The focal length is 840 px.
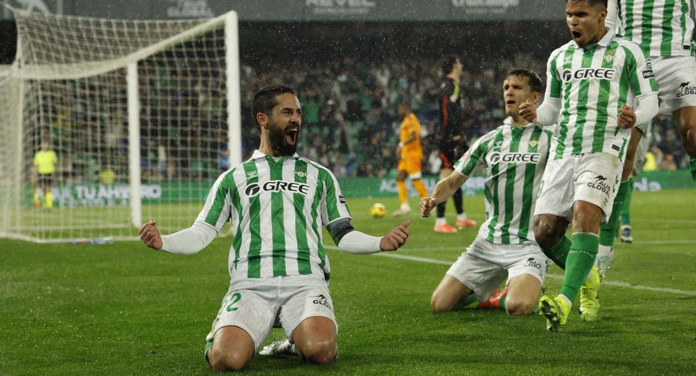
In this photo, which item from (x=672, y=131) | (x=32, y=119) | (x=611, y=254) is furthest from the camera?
(x=672, y=131)

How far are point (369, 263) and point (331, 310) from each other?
4.09 metres

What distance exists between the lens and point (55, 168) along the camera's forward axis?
18172mm

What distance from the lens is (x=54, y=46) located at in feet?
39.3

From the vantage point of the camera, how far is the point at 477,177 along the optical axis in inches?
860

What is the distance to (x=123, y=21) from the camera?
36.8ft

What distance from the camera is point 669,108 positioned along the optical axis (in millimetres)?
5188

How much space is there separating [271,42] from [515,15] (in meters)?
7.31

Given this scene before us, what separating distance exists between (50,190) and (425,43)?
14.2 metres

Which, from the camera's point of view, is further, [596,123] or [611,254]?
[611,254]

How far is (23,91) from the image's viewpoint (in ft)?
38.4

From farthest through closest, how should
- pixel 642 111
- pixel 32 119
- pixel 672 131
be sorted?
1. pixel 672 131
2. pixel 32 119
3. pixel 642 111

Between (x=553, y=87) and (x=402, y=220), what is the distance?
8.74 m

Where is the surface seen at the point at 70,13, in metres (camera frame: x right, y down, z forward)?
(-6.71, -4.23, 20.31)

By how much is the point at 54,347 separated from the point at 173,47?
8.75 metres

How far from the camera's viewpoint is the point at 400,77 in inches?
1030

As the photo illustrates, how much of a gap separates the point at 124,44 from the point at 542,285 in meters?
9.61

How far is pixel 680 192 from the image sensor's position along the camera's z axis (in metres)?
21.0

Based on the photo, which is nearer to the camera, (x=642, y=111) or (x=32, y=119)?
(x=642, y=111)

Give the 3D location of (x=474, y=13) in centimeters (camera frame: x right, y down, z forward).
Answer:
(356, -490, 2359)

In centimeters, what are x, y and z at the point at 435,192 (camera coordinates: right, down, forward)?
(55, 3, 529)

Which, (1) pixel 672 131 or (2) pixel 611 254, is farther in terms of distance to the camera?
(1) pixel 672 131

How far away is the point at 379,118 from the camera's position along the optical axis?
25.7 m
